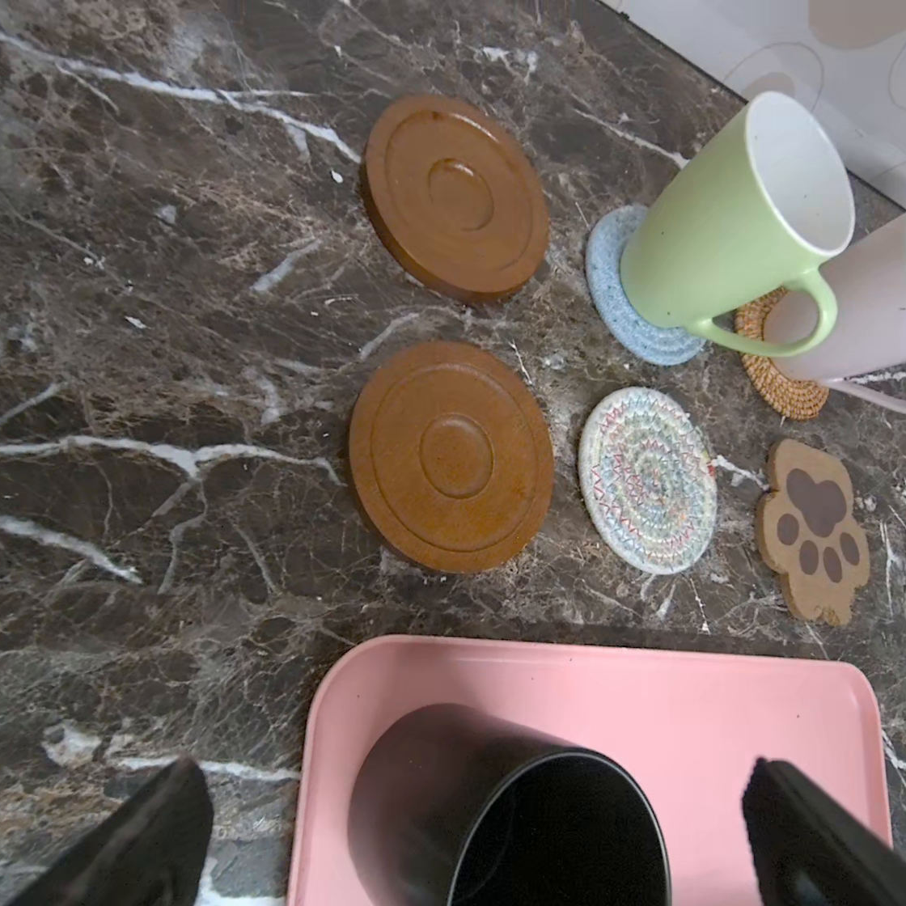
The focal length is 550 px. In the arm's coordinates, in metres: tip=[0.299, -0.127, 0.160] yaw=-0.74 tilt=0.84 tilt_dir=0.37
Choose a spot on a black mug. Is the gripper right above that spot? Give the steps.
Black mug: at (509, 840)
Spot straight below the gripper: (320, 707)
Offset right in the image ≈ 0.085 m
Offset up in the image ≈ -0.055 m
Image right, in the arm's axes = (cos(yaw), sin(yaw)) = (cos(-0.74), sin(-0.74)) = (0.738, -0.674)
Image up, in the arm's axes = (-sin(yaw), cos(yaw)) = (0.674, 0.738)
Move = offset right * image right + offset up * image up = 0.085 * (0.738, -0.674) + (-0.055) * (0.674, 0.738) = (0.026, -0.098) m
New position = tip + move = (0.299, -0.127) + (0.026, -0.098) = (0.325, -0.225) m
Length of the move = sqrt(0.026^2 + (-0.098)^2) = 0.101 m
Lined up (within 0.02 m)? 0.101 >= 0.02, so no
